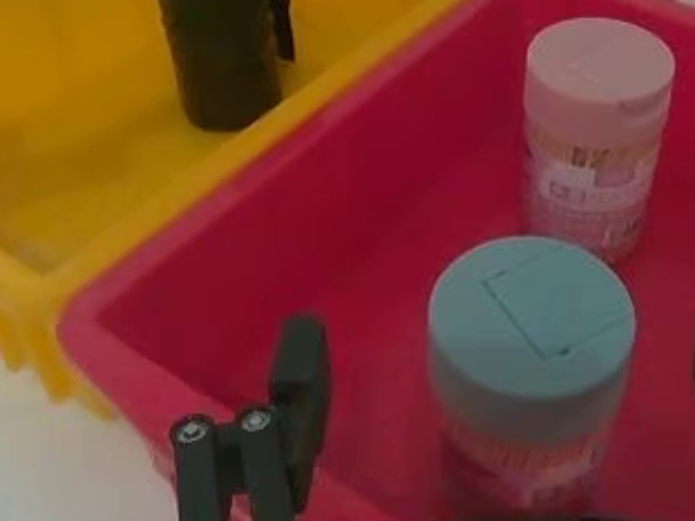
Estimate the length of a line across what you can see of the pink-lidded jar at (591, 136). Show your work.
Actual size: about 4.6 cm
Opposite edges: (524, 127), (659, 146)
Size in pixels = sqrt((659 - 524)^2 + (146 - 127)^2) = 136 px
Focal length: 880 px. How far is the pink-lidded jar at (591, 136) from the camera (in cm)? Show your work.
Distance from the camera = focal length * actual size / size in pixels = 880 * 4.6 / 136 = 29.8 cm
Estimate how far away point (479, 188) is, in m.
0.364
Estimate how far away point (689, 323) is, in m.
0.314
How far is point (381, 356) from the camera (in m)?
0.300
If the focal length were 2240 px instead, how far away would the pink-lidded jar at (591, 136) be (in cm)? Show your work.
Distance from the camera = focal length * actual size / size in pixels = 2240 * 4.6 / 136 = 75.8 cm
